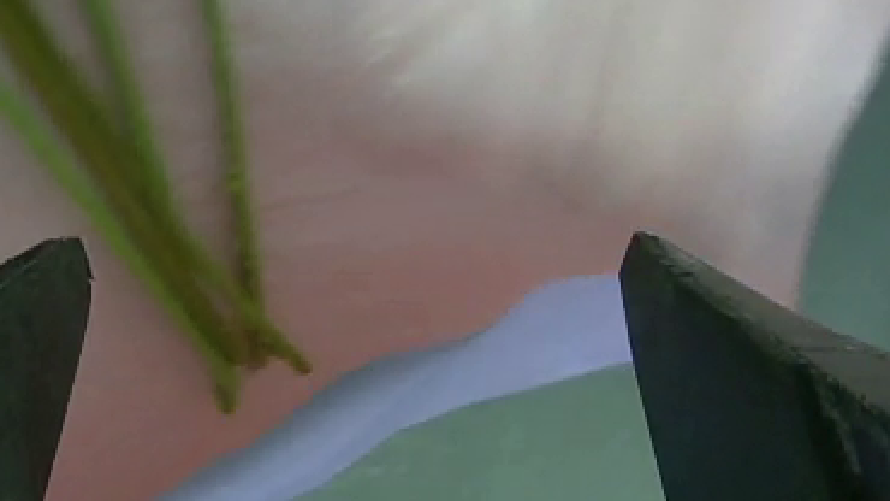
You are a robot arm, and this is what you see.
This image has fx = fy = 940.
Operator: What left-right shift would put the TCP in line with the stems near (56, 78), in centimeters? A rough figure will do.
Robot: It's 6 cm to the left.
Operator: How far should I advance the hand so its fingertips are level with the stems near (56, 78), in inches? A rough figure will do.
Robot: 2 in ahead.
